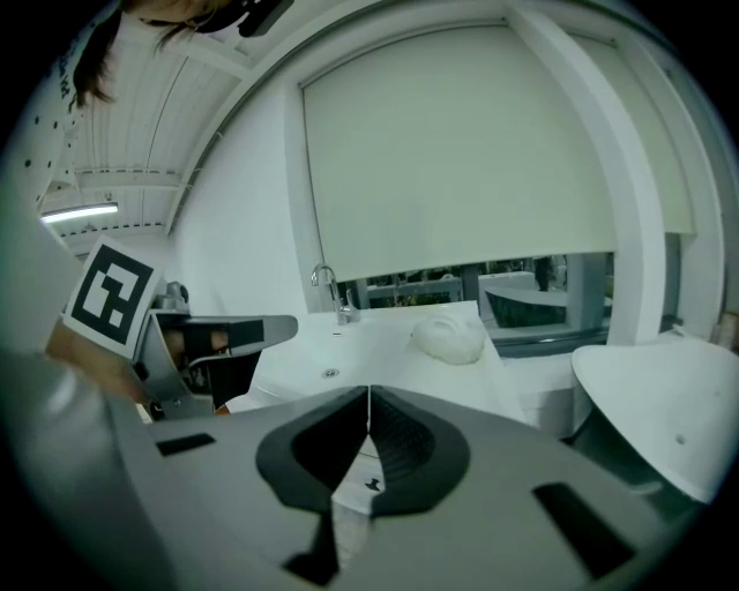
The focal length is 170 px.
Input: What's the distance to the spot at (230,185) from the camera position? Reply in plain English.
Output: It's about 992 mm away.
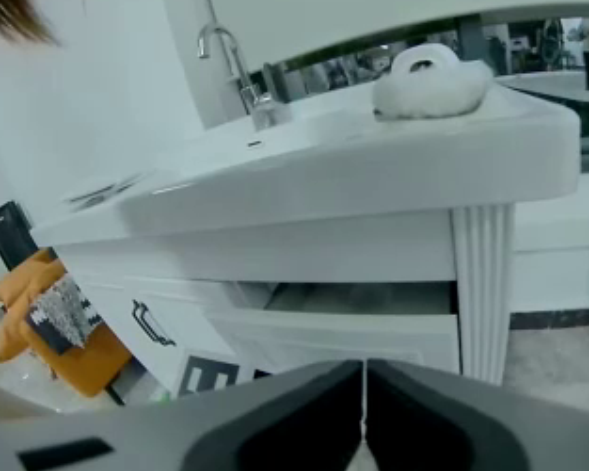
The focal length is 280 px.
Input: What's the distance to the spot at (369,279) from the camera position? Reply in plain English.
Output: It's about 259 mm away.
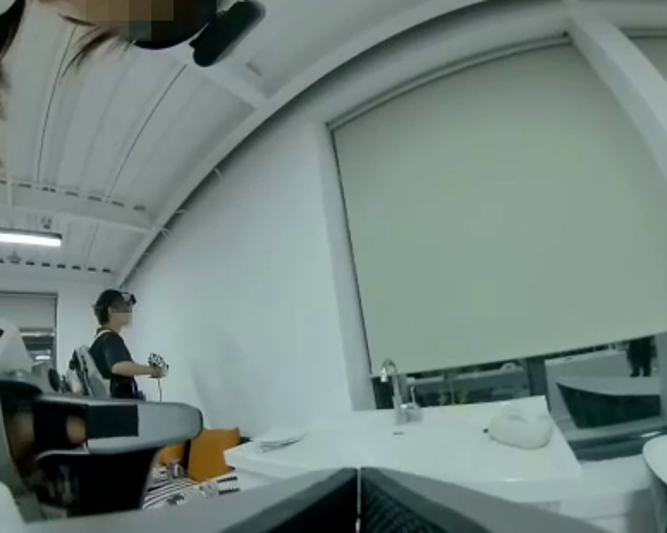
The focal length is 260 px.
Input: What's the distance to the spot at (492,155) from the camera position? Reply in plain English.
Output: It's about 1078 mm away.
